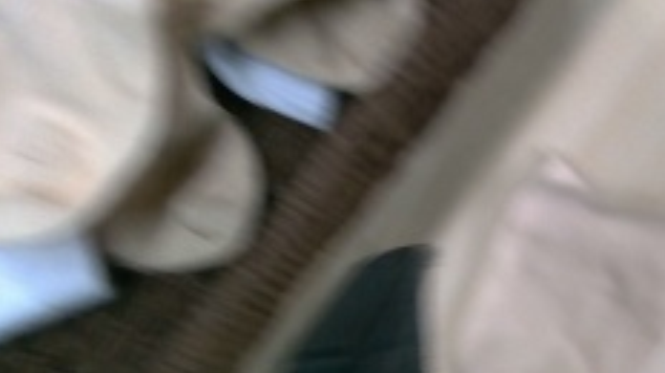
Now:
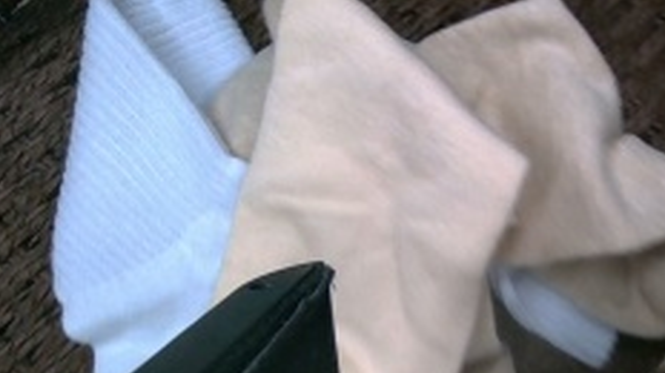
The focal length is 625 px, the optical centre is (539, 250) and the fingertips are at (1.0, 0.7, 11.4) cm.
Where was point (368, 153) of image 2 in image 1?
out of view
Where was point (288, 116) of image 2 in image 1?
out of view
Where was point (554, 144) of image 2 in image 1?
out of view
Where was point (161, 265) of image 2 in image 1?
out of view
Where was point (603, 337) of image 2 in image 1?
[321, 97]
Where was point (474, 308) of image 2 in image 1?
[151, 49]
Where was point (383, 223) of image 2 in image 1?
out of view
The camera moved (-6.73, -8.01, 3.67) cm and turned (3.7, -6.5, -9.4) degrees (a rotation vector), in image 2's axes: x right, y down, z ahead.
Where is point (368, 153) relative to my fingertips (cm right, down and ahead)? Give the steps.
Same point in image 1: out of view, so can't triangulate
Depth ≈ 16.9 cm
Right of the camera = (x − centre x) × depth ÷ focal length = (368 − 539) × 16.9 ÷ 625 = -4.6 cm
Down from the camera = (y − centre y) × depth ÷ focal length = (153 − 250) × 16.9 ÷ 625 = -2.6 cm
From the fingertips = (right, down, depth) − fingertips = (-4.6, -2.6, 16.9) − (1.0, 0.7, 11.4) = (-5.6, -3.3, 5.5) cm
Would closing now pinch that exact spot? no
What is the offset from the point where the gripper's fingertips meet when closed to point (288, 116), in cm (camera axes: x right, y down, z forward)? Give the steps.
Same point in image 1: out of view, so can't triangulate
Depth ≈ 17.1 cm
Right of the camera = (x − centre x) × depth ÷ focal length = (288 − 539) × 17.1 ÷ 625 = -6.9 cm
Down from the camera = (y − centre y) × depth ÷ focal length = (116 − 250) × 17.1 ÷ 625 = -3.7 cm
From the fingertips = (right, down, depth) − fingertips = (-6.9, -3.7, 17.1) − (1.0, 0.7, 11.4) = (-7.9, -4.4, 5.7) cm
Would closing now pinch that exact spot? no
